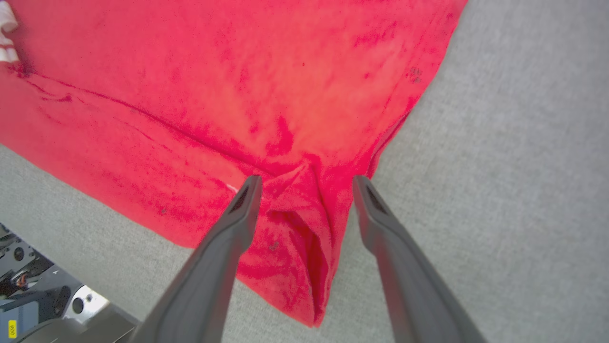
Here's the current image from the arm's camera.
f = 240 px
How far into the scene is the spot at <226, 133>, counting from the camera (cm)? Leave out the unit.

15.3

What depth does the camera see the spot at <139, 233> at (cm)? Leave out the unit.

16.1

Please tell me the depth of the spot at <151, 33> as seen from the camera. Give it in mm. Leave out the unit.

163

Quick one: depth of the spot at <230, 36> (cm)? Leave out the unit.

15.7

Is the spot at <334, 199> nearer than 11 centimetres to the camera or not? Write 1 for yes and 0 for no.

0

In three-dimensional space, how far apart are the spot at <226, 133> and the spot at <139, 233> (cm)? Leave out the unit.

9.6

